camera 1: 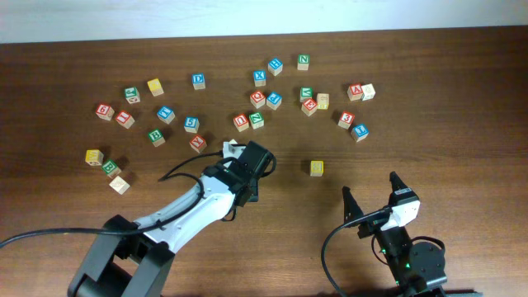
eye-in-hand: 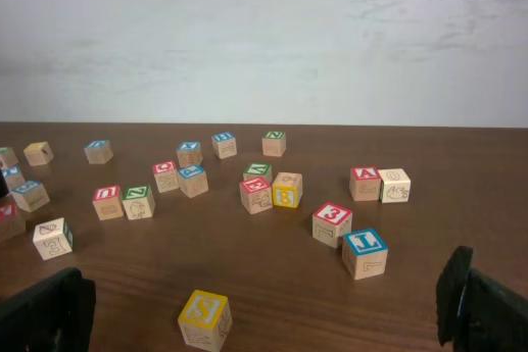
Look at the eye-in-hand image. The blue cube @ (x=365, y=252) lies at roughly 28.9 cm from the camera.
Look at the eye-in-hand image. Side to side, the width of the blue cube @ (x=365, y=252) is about 4.3 cm.
